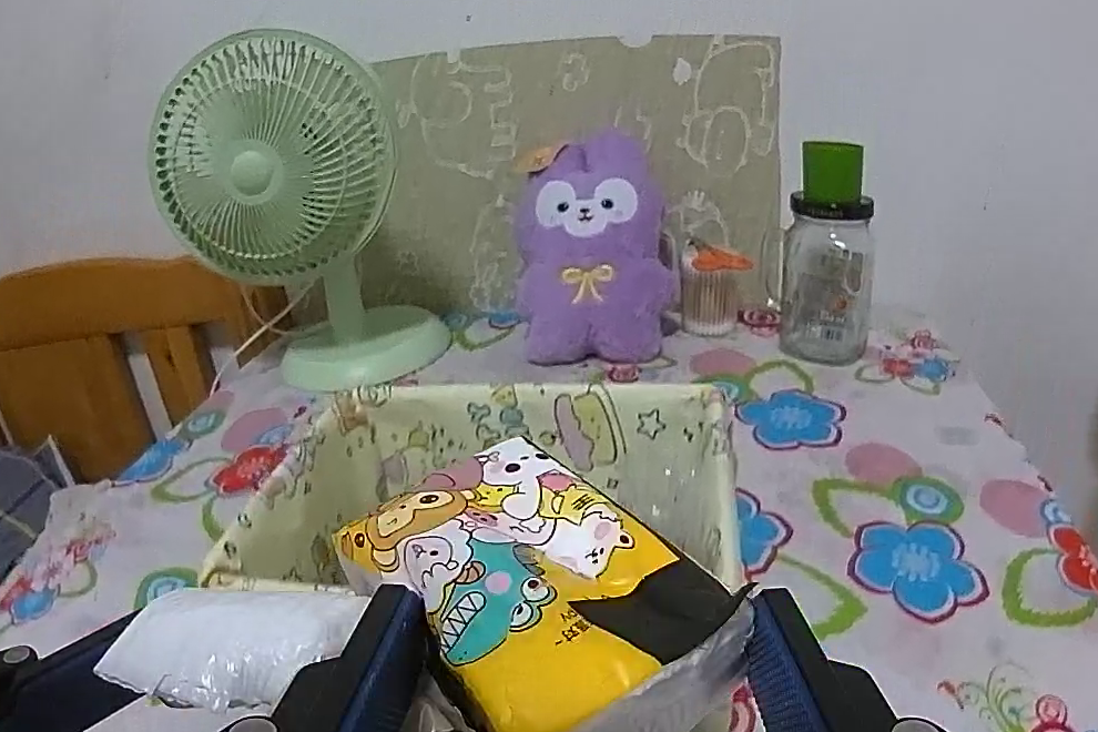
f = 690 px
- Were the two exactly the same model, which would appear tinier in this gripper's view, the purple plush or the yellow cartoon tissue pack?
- The purple plush.
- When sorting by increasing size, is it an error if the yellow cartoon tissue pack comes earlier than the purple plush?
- No.
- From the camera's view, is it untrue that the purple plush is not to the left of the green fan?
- No.
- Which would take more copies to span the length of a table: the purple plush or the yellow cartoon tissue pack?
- The yellow cartoon tissue pack.
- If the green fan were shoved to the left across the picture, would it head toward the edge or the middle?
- The edge.
